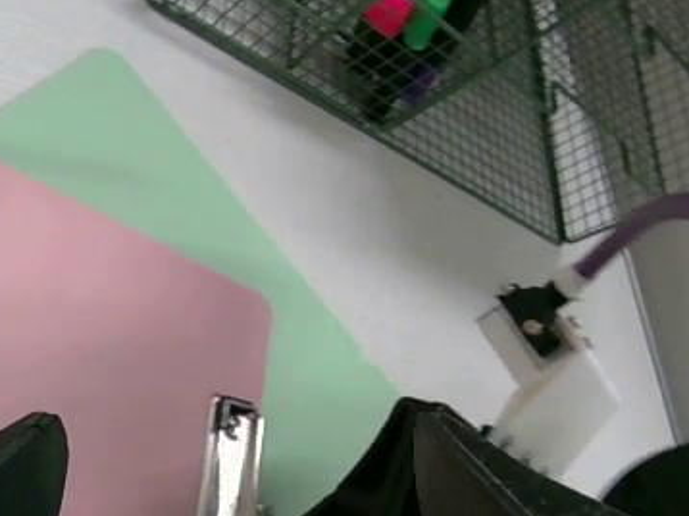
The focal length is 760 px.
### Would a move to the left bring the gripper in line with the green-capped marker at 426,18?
no

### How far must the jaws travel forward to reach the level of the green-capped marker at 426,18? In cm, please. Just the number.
29.7

